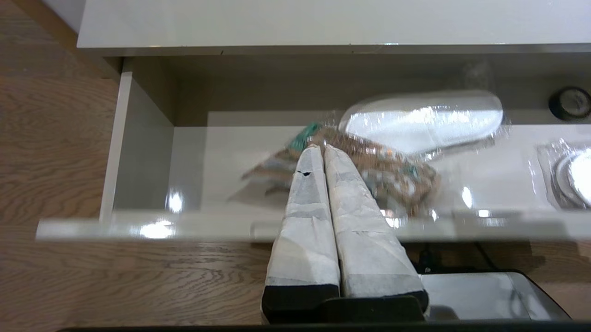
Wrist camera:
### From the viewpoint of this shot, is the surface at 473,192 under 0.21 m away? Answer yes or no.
no

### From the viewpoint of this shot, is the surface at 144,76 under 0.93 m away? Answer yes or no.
yes

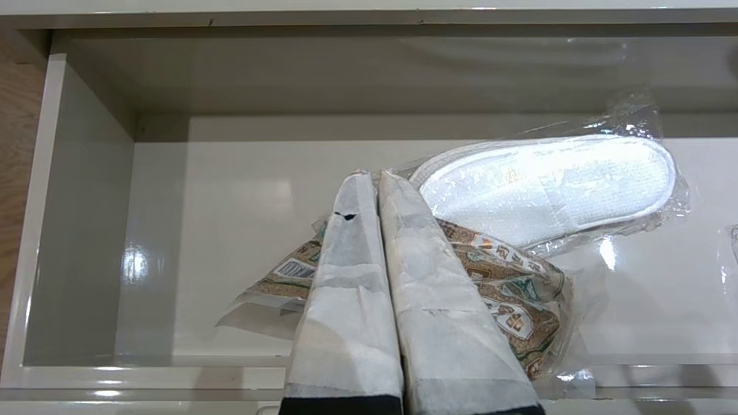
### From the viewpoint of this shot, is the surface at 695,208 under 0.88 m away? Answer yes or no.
yes

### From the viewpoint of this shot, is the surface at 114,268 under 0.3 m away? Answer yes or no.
no

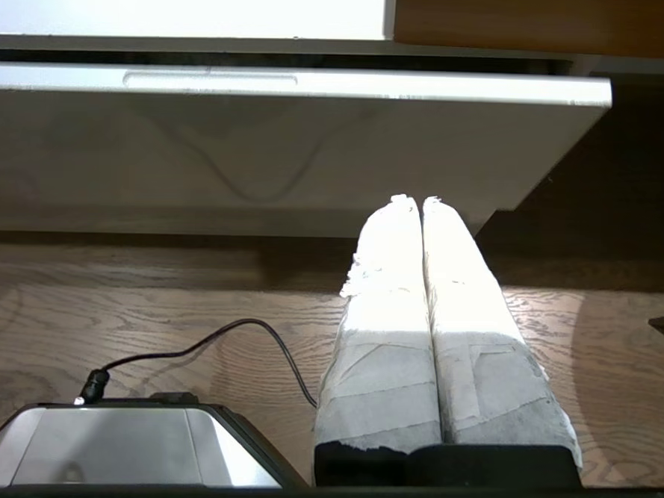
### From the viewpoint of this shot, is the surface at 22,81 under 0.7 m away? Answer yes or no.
yes

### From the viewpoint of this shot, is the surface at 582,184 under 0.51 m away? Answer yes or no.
no

